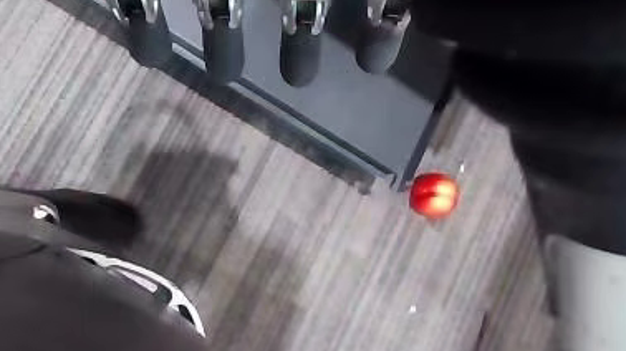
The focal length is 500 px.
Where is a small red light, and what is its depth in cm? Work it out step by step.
Location: (436, 191)
Edges: (427, 215), (441, 174)
Apparent span = sqrt((441 - 427)^2 + (215 - 174)^2) = 43 px
Real span ≈ 5.7 cm
Depth = focal length * real span / apparent span = 500 * 5.7 / 43 = 66.3 cm
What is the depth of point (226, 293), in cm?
62.2
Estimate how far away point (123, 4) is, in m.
0.140
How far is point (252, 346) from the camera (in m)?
0.631
